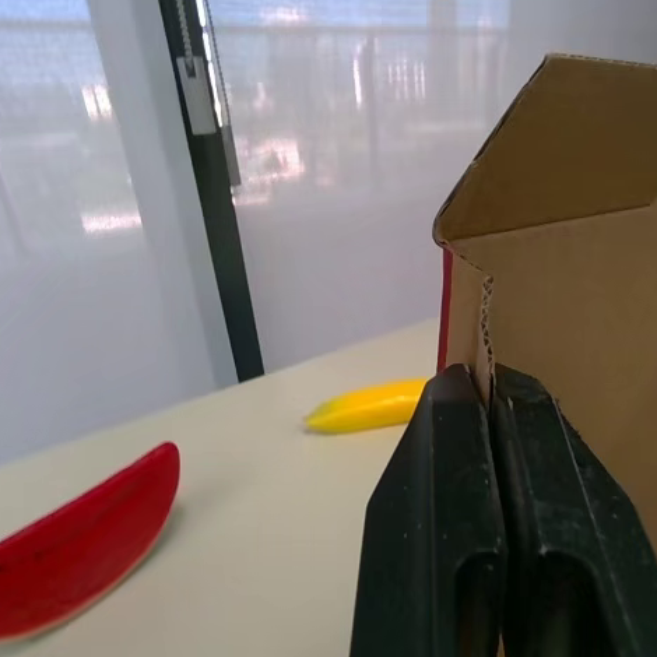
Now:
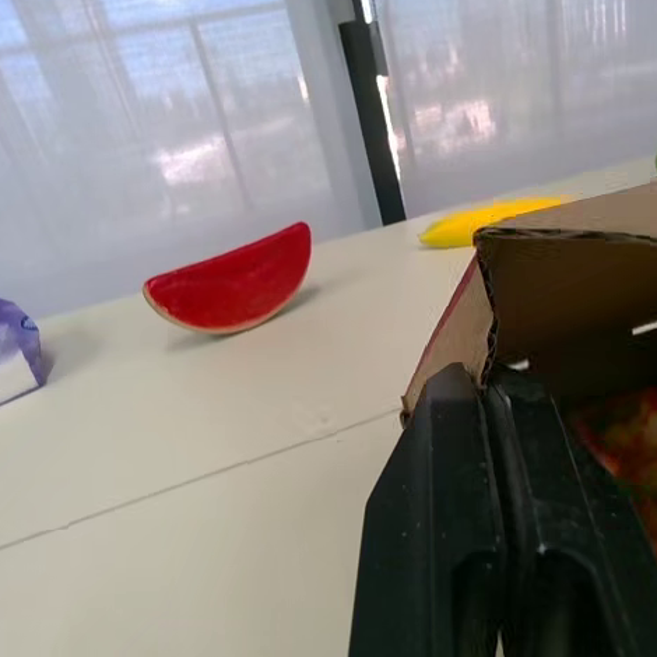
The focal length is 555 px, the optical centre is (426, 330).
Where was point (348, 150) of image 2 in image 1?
[192, 262]
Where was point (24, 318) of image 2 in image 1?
out of view
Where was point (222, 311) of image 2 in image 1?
[48, 597]
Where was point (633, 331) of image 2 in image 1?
out of view
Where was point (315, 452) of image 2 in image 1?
out of view
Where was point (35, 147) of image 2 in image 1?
out of view
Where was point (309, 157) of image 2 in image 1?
[141, 270]
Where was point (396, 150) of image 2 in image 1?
[249, 262]
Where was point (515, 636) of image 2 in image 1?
on the gripper
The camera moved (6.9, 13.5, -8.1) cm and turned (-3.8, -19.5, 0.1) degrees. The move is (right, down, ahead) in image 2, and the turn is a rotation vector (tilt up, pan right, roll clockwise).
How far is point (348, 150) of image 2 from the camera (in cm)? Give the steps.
In image 1: (192, 262)
Lens distortion: small
Without the rotation = (192, 262) rotated by (3.8, 19.5, -0.1) degrees = (392, 231)
Shift in y = 231 - 150 = 81 px
Pixels from centre = 231 - 330 = -99 px
Depth = (focal length * move down - pixels from centre * move ahead) / shift = (555 * 13.5 - (-99) * (-8.1)) / 81 = (7492.5 - 801.9) / 81 = 6690.6 / 81 = 82.6 cm
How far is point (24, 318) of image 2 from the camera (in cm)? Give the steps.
In image 1: out of view, so can't triangulate
Depth ~ 42.5 cm
